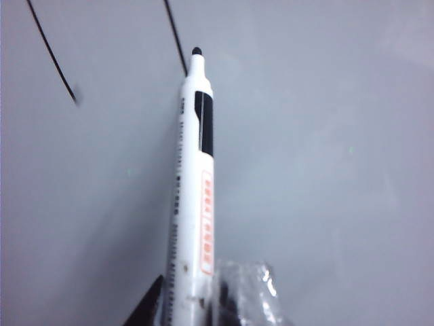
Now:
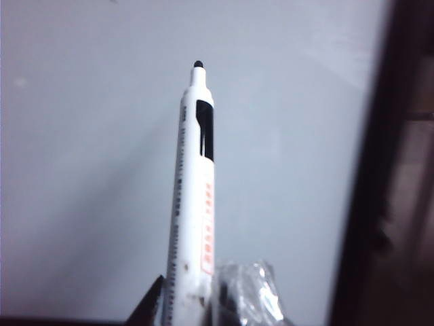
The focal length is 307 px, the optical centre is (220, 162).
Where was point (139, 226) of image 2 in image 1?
out of view
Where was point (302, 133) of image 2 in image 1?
out of view
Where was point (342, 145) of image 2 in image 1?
out of view
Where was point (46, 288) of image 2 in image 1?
out of view
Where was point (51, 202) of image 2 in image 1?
out of view
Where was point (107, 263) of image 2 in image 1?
out of view
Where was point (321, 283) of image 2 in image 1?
out of view
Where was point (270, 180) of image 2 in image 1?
out of view
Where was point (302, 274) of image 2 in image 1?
out of view
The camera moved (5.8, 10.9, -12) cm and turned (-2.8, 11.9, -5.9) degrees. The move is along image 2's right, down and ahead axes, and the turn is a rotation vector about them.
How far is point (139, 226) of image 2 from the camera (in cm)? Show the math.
Match in image 1: out of view, so can't triangulate
Depth by eye: about 41.2 cm
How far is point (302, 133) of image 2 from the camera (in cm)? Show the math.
Match in image 1: out of view, so can't triangulate
Depth by eye: about 32.7 cm
